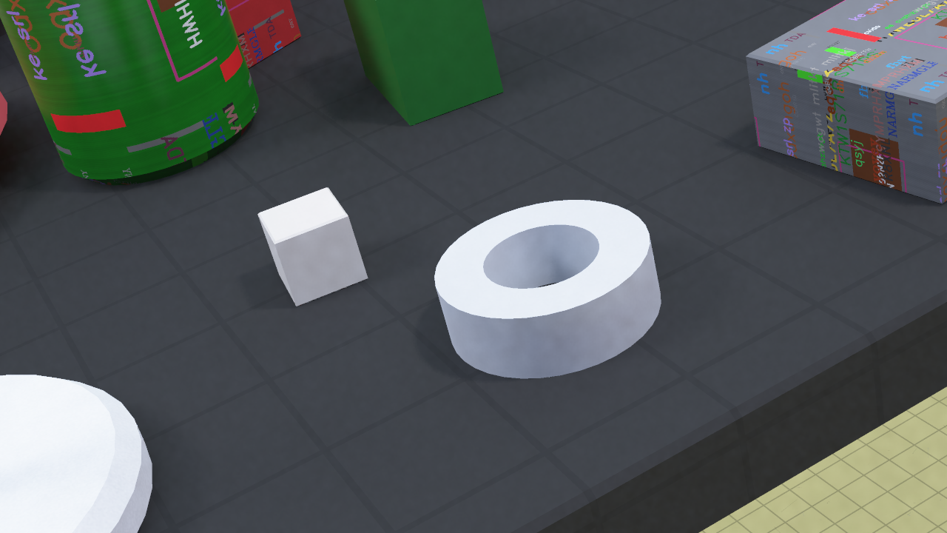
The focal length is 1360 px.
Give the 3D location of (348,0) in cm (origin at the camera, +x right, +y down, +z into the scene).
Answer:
(-4.9, -10.4, 53.3)

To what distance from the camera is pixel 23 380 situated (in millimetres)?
375

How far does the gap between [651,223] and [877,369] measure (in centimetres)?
9.0

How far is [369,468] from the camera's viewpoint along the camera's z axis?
33.5 centimetres

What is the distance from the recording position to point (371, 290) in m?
0.409

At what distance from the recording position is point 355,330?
1.286ft

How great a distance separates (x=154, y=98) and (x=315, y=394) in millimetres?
177

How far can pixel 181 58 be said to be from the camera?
49.8 centimetres

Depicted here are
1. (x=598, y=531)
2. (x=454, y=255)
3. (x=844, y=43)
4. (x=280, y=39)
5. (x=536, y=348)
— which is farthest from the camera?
(x=280, y=39)

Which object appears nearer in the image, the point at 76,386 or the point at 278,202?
the point at 76,386

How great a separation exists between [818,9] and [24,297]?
0.306 metres

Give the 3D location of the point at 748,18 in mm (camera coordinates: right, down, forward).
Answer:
(105, -95, 520)

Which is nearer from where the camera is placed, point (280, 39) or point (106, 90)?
point (106, 90)

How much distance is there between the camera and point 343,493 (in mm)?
329

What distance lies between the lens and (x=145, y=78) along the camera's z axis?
493mm

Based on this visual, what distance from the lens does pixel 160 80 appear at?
496mm

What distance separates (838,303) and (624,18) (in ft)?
0.754

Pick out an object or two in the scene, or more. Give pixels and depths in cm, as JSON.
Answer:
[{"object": "cube", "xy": [313, 246], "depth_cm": 40.4}]
